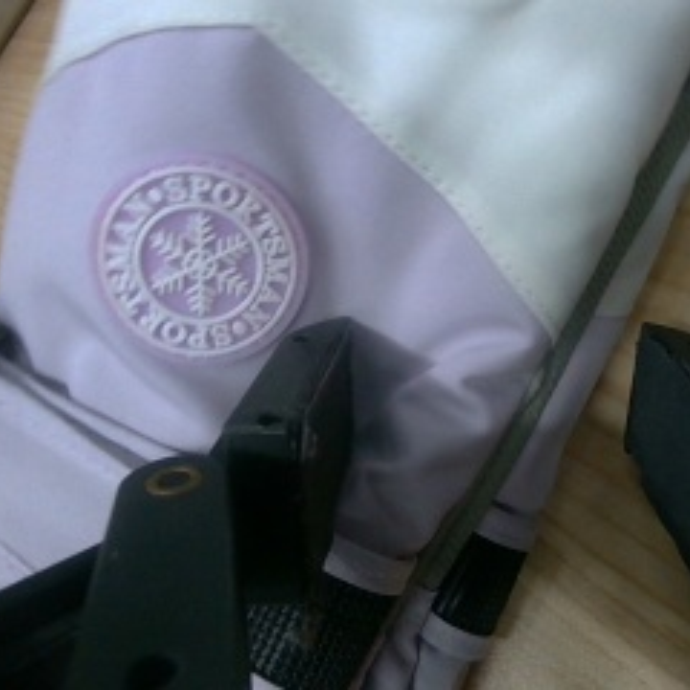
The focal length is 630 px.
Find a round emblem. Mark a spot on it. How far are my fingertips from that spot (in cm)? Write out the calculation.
Where the fingertips would meet: at (479, 392), depth ≈ 11.2 cm
Round emblem: at (199, 237), depth ≈ 9.4 cm
Forward = object depth - fingertip depth = 9.4 - 11.2 = -1.8 cm
Right of the fingertips ≈ -4.4 cm
Down from the fingertips ≈ -2.5 cm
Straight-line distance = √(forward² + right² + down²) = √((-1.8)² + (-4.4)² + (-2.5)²) = 5.4 cm
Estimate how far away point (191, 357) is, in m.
0.096
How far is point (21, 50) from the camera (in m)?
0.259
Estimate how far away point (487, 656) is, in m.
0.117
